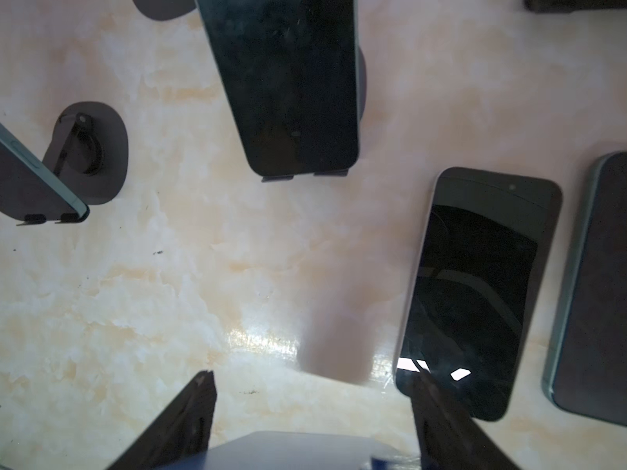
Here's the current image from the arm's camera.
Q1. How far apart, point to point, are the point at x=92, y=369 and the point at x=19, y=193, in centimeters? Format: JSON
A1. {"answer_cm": 15.4}

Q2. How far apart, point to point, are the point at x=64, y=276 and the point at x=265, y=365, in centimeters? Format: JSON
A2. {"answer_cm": 20.5}

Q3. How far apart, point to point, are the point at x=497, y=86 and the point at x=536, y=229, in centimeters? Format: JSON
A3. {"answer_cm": 8.6}

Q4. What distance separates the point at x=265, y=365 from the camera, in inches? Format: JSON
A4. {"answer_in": 8.0}

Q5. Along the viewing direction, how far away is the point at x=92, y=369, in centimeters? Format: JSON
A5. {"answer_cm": 23.8}

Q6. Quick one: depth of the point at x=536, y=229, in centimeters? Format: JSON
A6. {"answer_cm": 15.8}

